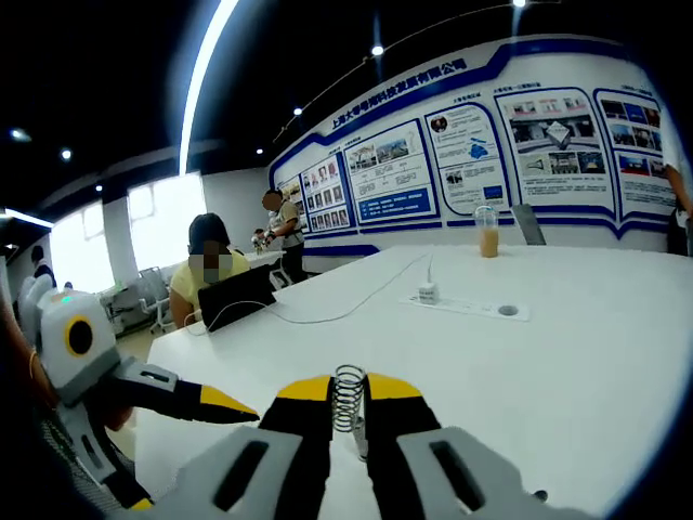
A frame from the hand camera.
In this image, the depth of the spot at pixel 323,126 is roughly 2.89 metres.
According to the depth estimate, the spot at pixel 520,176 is 1.41 metres from the camera.
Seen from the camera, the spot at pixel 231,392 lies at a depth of 0.27 metres.
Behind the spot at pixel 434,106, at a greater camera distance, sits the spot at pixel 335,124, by 1.01 metres.
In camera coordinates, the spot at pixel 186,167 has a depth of 3.37 metres.
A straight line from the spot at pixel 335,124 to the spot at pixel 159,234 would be 3.74 metres long.
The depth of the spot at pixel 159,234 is 3.20 metres.
